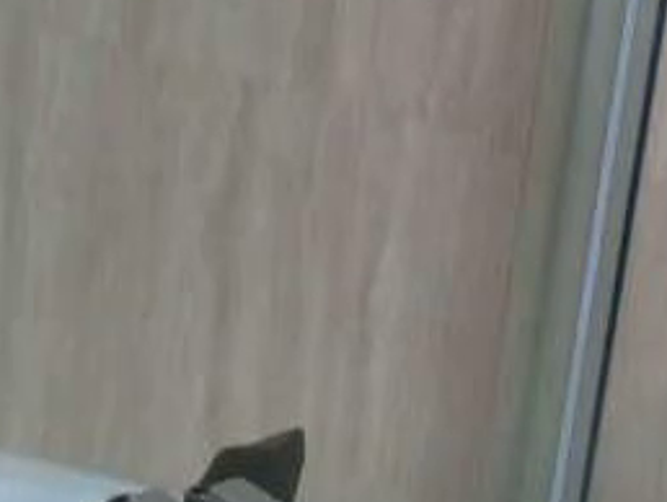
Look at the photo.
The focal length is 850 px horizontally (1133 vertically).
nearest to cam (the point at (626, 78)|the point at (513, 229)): point at (626, 78)
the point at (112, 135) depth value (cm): 111.6
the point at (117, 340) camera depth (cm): 114.6
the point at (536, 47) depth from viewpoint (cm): 103.9
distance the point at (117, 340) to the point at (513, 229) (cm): 52.0
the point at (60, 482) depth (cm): 116.6
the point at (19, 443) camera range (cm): 117.8
